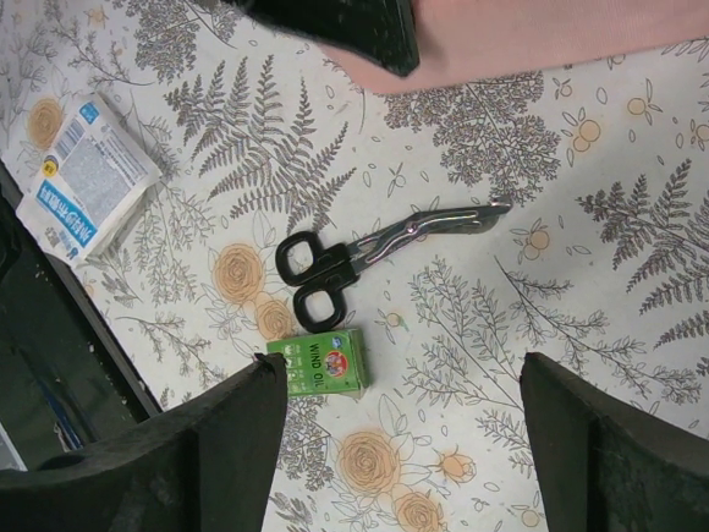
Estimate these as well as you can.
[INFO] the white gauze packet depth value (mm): 363
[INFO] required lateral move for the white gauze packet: left
